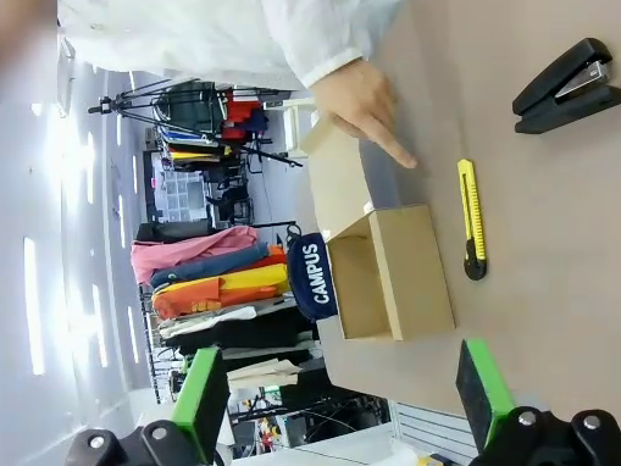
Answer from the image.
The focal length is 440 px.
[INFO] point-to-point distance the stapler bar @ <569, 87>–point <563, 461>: 0.34 metres.
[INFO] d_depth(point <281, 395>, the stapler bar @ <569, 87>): 2.25 metres.
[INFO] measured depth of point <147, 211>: 6.29 metres.
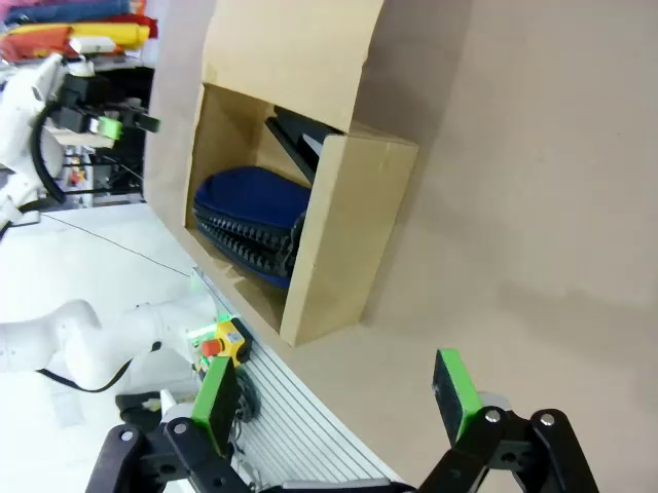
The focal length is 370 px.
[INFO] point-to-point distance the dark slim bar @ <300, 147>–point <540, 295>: 0.25 metres.
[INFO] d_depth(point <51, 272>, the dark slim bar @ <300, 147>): 1.10 metres.
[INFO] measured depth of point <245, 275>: 0.38 metres.
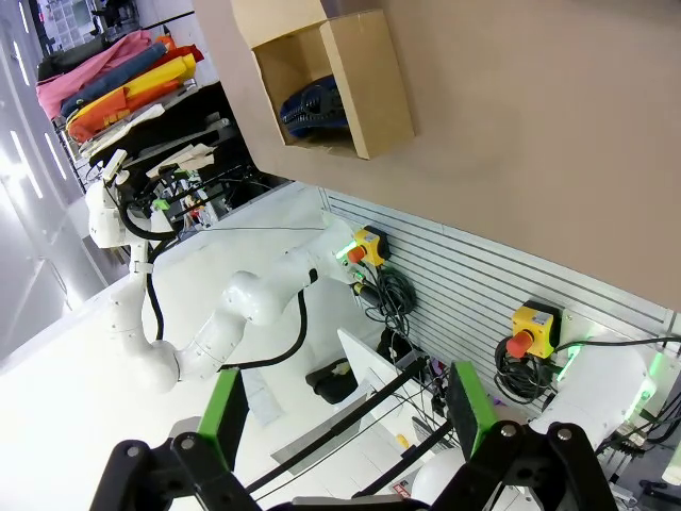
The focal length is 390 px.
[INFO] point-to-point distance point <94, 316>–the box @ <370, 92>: 1.92 metres.
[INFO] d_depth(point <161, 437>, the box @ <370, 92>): 1.63 metres.
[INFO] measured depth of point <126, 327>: 0.82 metres.
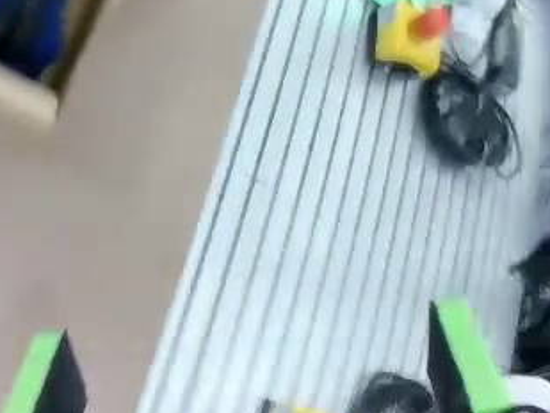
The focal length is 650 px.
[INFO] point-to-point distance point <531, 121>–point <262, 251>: 0.55 metres.
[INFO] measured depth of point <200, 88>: 0.49 metres.
